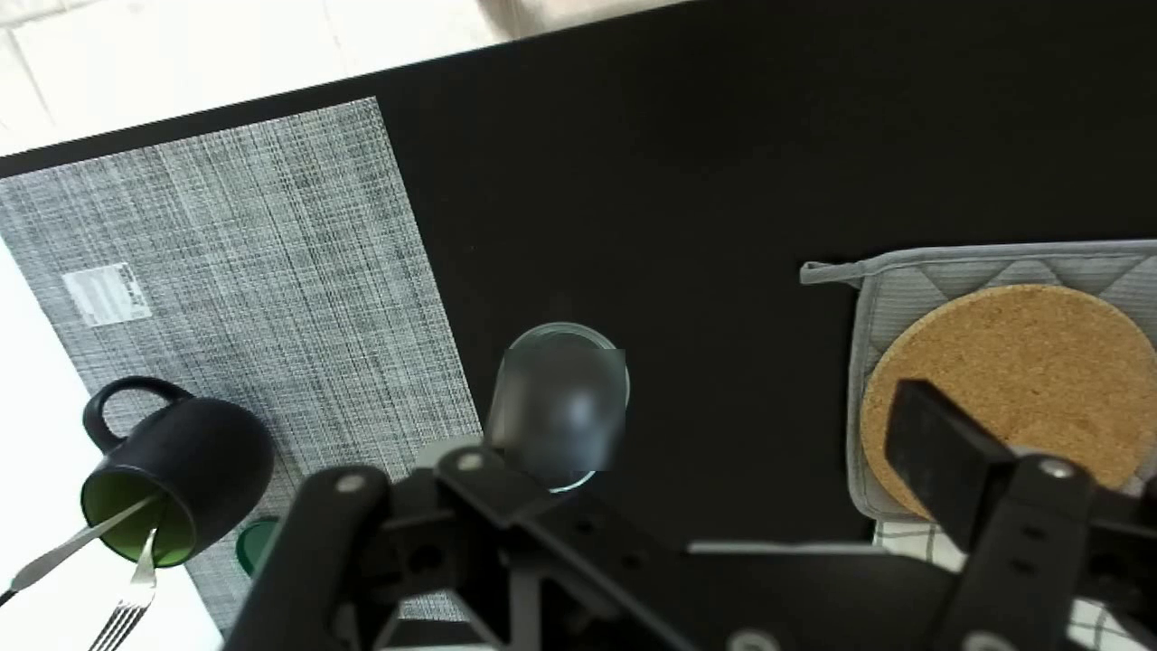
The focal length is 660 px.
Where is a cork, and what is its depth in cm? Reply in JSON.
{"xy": [1034, 353], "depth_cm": 42.2}
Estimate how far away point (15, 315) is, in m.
0.54
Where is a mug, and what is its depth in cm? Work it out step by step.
Position in the image: (194, 453)
Edge pixels: (146, 537), (193, 396)
Size in the image = sqrt((193 - 146)**2 + (537 - 396)**2) = 149 px
Physical size ~ 10.9 cm
Depth = focal length * physical size / size in the image = 660 * 10.9 / 149 = 48.3 cm
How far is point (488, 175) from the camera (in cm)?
43.9
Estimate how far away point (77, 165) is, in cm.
47.5
